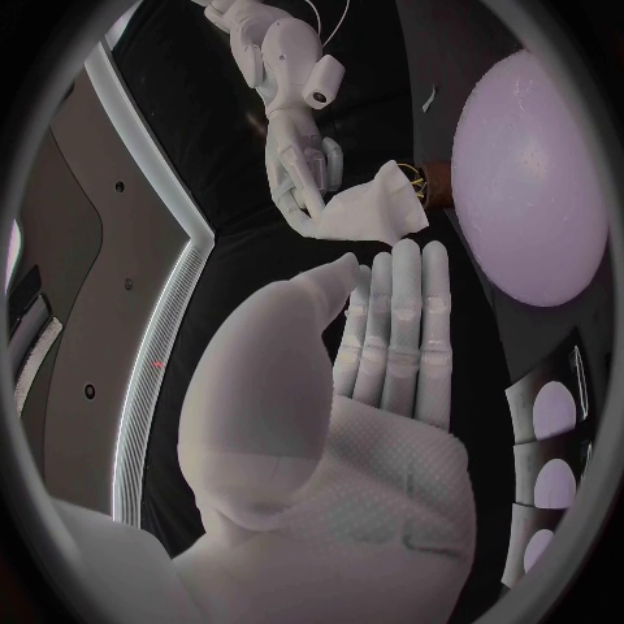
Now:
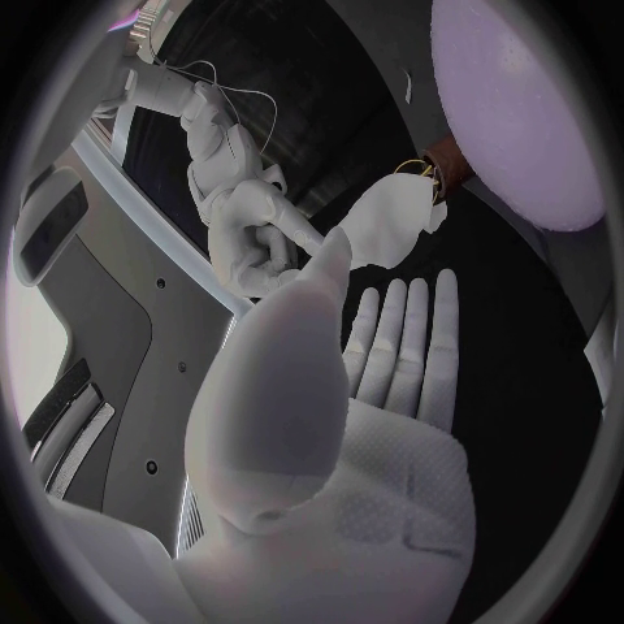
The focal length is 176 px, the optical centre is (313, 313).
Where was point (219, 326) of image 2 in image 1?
[172, 248]
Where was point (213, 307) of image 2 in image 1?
[170, 226]
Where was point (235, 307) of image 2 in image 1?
[192, 230]
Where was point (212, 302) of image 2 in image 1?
[170, 219]
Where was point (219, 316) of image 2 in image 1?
[174, 237]
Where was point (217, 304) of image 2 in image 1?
[175, 224]
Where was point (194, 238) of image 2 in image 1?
[163, 143]
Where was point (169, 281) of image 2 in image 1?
[128, 186]
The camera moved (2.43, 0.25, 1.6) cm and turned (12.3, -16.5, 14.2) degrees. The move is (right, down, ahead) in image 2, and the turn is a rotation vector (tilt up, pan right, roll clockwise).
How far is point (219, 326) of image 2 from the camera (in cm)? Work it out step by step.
In image 1: (172, 248)
Lens distortion: too large to triangulate
Estimated depth ≈ 144.5 cm
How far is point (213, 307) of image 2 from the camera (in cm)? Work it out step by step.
In image 1: (170, 226)
Lens distortion: too large to triangulate
Estimated depth ≈ 144.1 cm
